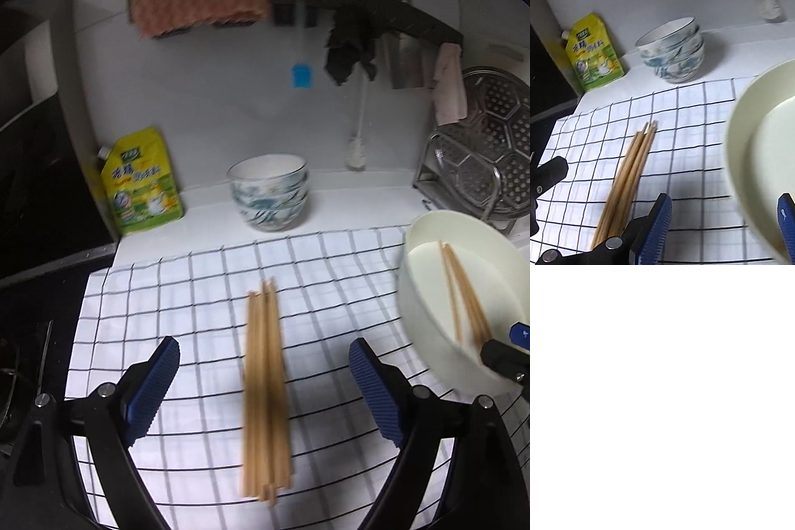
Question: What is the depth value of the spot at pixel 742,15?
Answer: 41.6 centimetres

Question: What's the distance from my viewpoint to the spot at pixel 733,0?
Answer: 39.6 centimetres

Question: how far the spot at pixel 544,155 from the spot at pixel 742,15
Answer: 51.9 centimetres

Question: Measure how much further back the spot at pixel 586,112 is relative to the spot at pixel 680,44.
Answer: 12.6 centimetres

